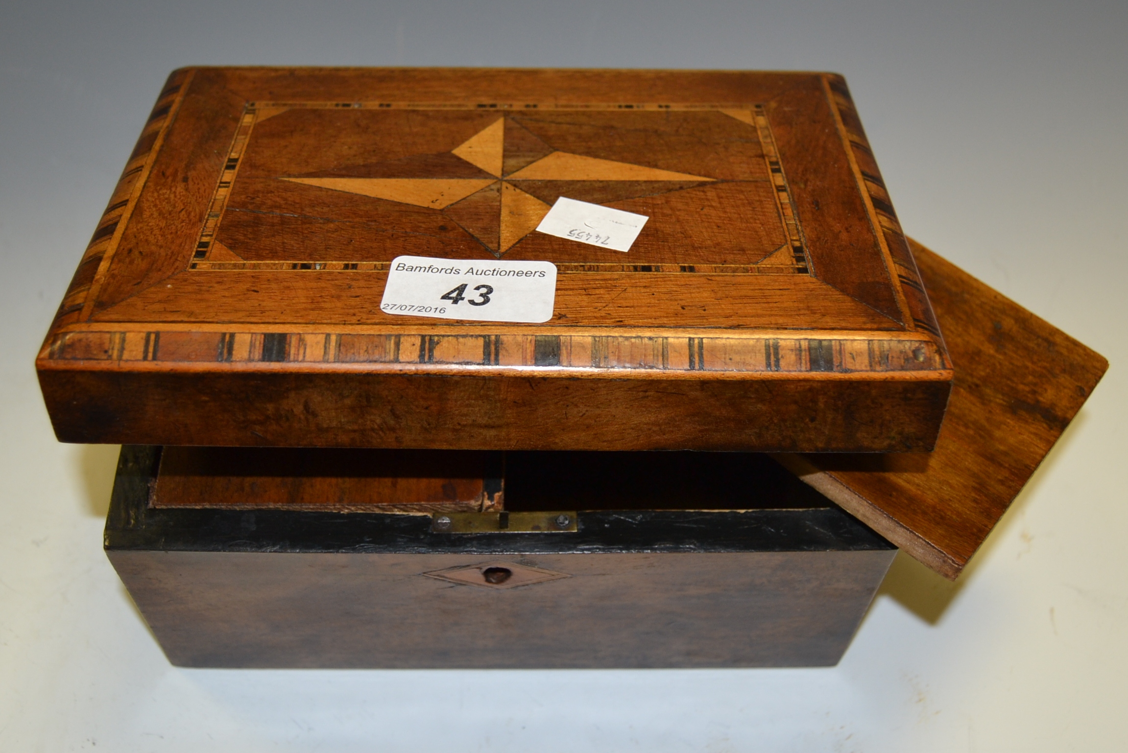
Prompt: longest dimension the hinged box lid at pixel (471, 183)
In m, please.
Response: around 0.185 metres

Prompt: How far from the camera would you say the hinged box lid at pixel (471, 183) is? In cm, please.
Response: around 39.8 centimetres

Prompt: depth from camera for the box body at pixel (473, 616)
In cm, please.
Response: around 39.7 centimetres

